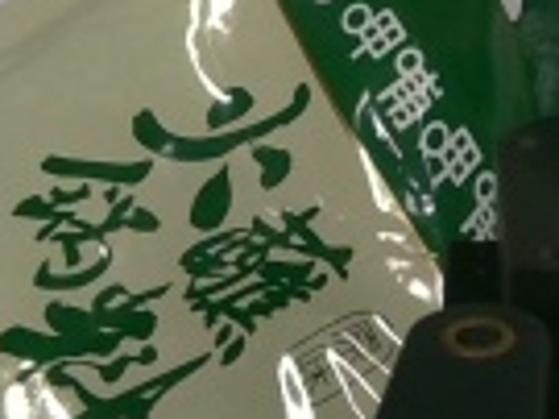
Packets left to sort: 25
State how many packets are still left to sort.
There are 25 packets left to sort.
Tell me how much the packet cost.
The photo doesn't show what the packet cost, so I can't tell.
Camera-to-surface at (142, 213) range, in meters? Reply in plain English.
Measured from the camera, the surface at (142, 213) is 0.148 meters away.
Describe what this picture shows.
A close-up of a shiny cream and green packet printed with large green Chinese-style characters, with dark gripper parts at the right edge.
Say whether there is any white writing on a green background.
Yes, there are white characters on a green area at the top right.
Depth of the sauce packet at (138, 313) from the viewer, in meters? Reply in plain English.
The z-distance from the camera to the sauce packet at (138, 313) is 0.145 meters.
